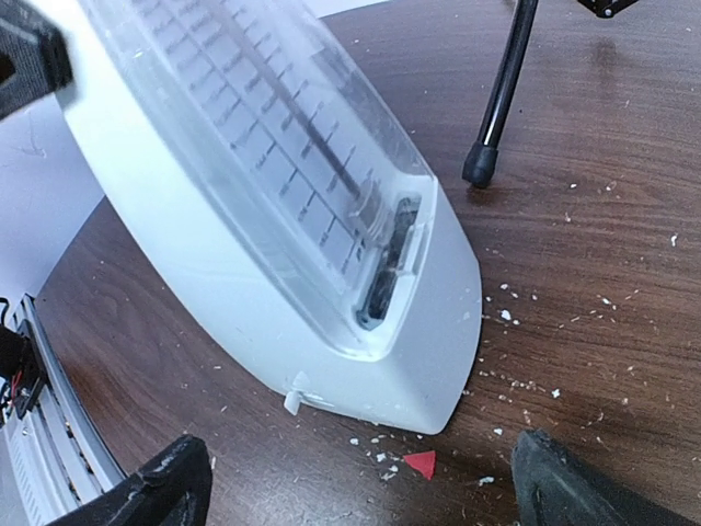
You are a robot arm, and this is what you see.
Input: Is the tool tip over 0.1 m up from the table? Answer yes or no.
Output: No.
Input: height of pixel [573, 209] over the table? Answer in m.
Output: 0.000 m.
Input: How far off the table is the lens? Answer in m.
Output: 0.162 m.
